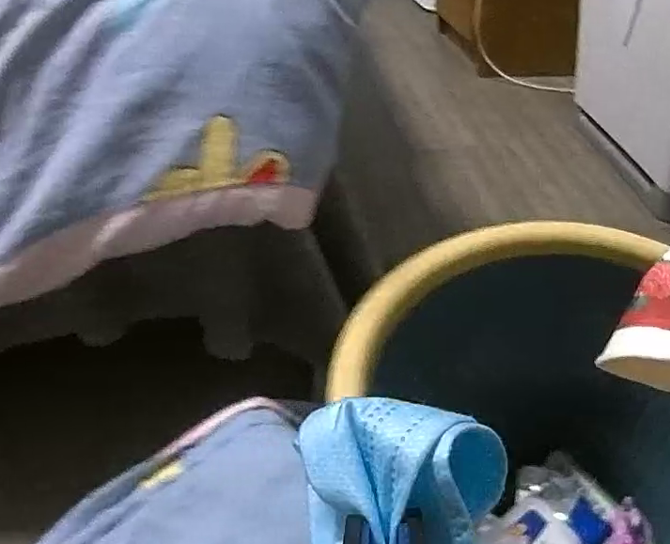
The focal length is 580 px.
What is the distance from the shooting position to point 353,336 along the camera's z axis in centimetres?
29.1

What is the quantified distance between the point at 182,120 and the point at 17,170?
15.1 centimetres

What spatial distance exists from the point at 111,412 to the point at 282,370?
20.8 cm

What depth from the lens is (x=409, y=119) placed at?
1.135m

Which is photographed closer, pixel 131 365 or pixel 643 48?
pixel 131 365

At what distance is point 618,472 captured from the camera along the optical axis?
1.337 ft

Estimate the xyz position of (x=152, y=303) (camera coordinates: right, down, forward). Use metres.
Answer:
(-0.158, 0.023, 0.487)

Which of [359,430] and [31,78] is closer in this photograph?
[359,430]

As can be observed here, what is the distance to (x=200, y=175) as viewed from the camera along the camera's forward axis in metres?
0.290

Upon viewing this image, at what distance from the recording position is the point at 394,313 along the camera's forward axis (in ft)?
1.018

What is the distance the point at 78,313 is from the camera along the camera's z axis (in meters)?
0.467

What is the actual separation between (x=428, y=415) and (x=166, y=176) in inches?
8.82

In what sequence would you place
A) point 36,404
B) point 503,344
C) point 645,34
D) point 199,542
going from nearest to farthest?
point 199,542
point 503,344
point 36,404
point 645,34

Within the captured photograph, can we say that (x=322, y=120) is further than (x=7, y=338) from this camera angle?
No

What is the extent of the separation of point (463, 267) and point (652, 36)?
2.137 ft

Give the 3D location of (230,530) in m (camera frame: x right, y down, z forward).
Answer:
(-0.050, 0.115, 0.241)

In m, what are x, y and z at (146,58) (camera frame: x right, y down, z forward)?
(-0.105, -0.123, 0.298)

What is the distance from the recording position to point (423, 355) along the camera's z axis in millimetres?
335

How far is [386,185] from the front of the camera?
3.077ft

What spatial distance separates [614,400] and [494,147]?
0.705m

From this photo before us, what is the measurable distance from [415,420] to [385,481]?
15mm

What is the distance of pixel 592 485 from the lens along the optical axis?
16.09 inches

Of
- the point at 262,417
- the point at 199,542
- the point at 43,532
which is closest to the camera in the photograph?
the point at 199,542
